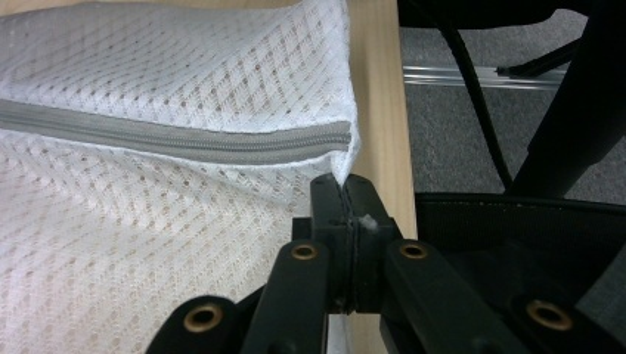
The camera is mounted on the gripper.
Which one is less deep in the scene, the spot at 452,161 or the grey zipper near 183,136?
=> The grey zipper near 183,136.
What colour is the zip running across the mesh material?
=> The zip is grey.
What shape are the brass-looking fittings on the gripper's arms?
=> The fittings are round rings.
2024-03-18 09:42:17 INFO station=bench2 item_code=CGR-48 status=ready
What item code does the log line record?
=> CGR-48
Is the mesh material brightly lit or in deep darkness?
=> Brightly lit
